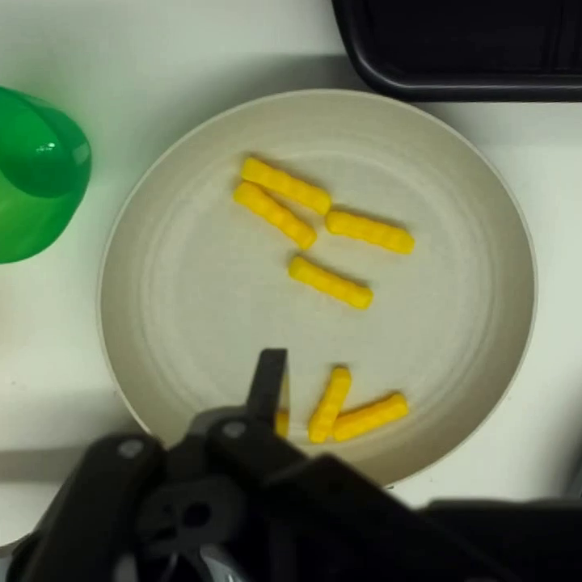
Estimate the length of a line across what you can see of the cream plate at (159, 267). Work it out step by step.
Real span ≈ 24.2 cm
Opposite edges: (110, 235), (533, 321)
Span in the image = sqrt((533 - 110)^2 + (321 - 235)^2) = 432 px
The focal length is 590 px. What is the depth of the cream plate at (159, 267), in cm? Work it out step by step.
Distance = focal length * real span / span in the image = 590 * 24.2 / 432 = 33.1 cm
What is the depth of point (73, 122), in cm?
30.6
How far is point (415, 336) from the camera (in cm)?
37.4
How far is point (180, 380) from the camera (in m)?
0.37
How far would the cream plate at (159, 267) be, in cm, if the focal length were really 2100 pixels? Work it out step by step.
Distance = focal length * real span / span in the image = 2100 * 24.2 / 432 = 117.6 cm
